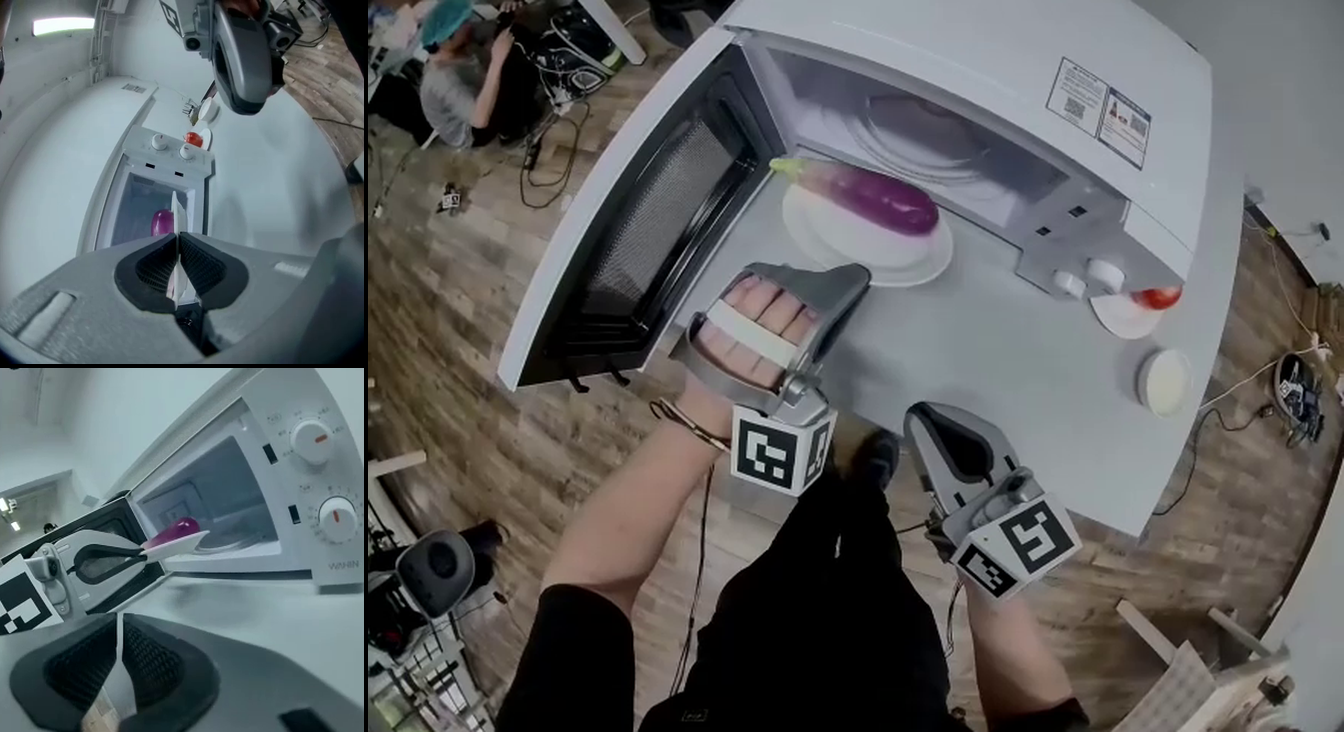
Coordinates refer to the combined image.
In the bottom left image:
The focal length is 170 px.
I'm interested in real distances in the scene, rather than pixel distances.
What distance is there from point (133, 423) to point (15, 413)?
210.1 centimetres

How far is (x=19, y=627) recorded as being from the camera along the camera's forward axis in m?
0.09

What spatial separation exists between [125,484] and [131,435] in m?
0.69

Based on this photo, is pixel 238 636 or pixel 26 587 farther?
pixel 238 636

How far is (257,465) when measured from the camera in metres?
0.21

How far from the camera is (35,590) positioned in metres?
0.11

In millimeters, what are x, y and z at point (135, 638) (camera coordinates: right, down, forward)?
(-23, 51, 88)

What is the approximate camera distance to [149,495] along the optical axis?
1.242ft

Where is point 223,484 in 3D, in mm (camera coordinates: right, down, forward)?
(136, -198, 510)

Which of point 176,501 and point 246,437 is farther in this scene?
point 176,501

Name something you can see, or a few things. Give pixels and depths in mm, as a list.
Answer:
- eggplant (179, 528): 236 mm

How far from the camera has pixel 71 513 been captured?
3.07 metres

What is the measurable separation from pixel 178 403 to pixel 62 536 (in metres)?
1.31

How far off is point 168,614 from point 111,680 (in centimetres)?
15.3

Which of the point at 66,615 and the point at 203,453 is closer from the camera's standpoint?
the point at 66,615

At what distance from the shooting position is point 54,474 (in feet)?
5.87

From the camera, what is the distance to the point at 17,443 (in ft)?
4.32

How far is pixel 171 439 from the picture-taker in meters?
1.32
